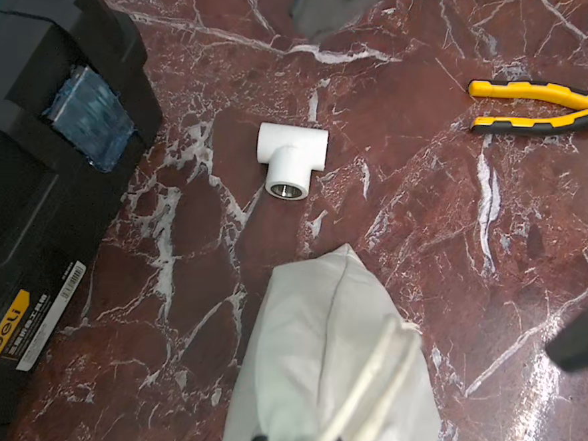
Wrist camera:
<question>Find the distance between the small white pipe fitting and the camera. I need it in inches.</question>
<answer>15 in</answer>
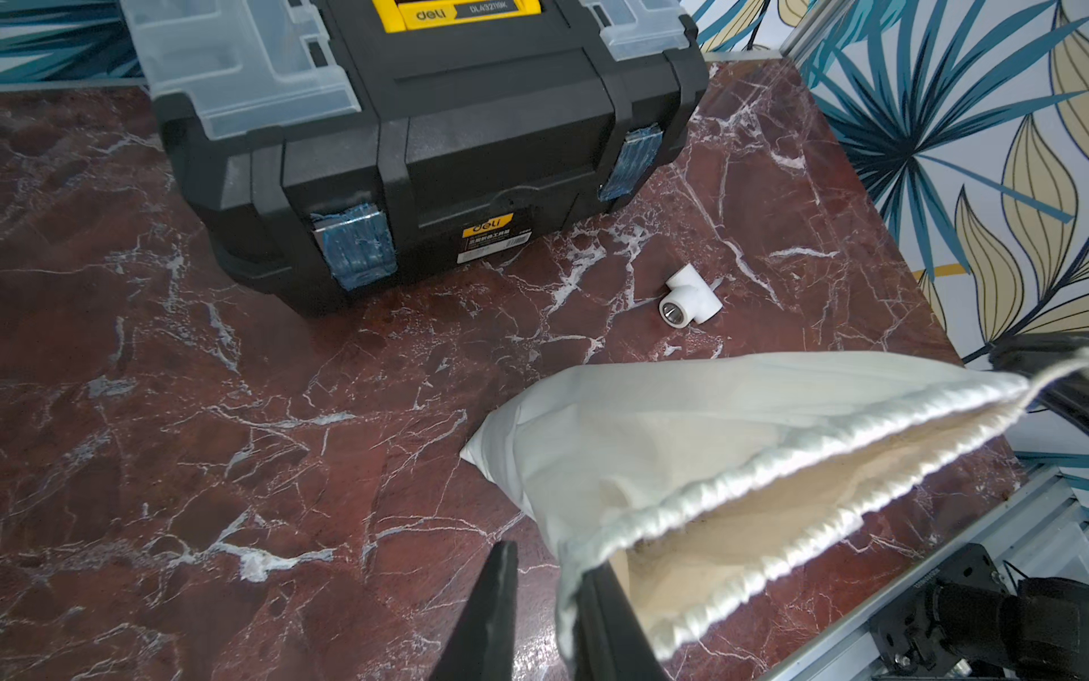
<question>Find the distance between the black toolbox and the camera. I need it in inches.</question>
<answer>9 in</answer>
